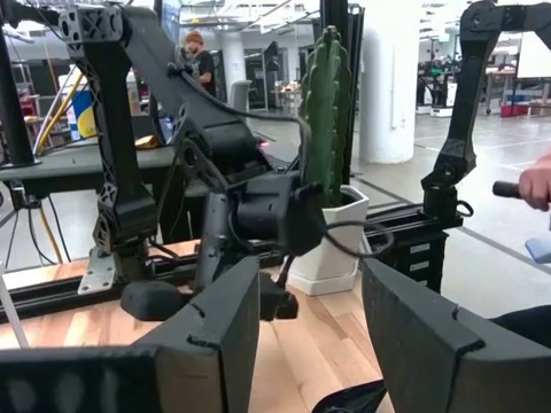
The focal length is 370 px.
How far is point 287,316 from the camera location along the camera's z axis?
0.419m

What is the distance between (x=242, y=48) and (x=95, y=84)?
4209 millimetres

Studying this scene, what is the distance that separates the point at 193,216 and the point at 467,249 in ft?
6.567

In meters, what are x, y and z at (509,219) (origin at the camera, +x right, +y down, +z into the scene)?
(1.732, 0.098, 2.713)

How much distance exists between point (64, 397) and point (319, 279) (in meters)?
0.531

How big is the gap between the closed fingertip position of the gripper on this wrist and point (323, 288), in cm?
46.3

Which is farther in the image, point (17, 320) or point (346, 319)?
point (346, 319)

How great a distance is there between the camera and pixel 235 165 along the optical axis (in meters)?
0.378

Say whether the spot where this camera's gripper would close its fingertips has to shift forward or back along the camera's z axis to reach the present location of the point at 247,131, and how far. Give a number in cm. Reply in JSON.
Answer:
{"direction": "forward", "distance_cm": 28.3}

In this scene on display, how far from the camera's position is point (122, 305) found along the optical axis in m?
0.363

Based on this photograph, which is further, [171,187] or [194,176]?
[171,187]

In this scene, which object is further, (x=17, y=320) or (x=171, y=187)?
(x=171, y=187)

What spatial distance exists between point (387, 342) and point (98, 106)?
504 millimetres

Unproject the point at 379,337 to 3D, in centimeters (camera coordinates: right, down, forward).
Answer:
(2.6, 3.3, 9.1)

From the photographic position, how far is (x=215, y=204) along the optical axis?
0.379m

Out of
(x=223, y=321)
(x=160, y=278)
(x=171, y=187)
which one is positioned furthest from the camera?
(x=171, y=187)

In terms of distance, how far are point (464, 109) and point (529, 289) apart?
1689 mm

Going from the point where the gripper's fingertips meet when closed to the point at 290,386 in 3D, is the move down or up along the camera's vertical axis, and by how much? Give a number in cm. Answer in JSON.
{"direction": "down", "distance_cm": 17.4}

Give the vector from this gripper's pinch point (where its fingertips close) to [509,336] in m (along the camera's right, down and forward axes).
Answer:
(0.029, 0.002, -0.046)

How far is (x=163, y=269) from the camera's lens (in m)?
0.639

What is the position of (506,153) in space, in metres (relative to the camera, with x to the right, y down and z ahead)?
(2.733, -0.631, 4.328)

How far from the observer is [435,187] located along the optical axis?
0.720 meters

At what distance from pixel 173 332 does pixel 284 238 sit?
27.2 centimetres

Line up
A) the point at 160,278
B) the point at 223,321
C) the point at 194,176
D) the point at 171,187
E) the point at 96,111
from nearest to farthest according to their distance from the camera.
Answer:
the point at 223,321, the point at 194,176, the point at 96,111, the point at 160,278, the point at 171,187

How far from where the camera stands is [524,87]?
488.7 cm

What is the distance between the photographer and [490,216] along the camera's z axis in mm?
2804

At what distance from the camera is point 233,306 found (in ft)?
0.243
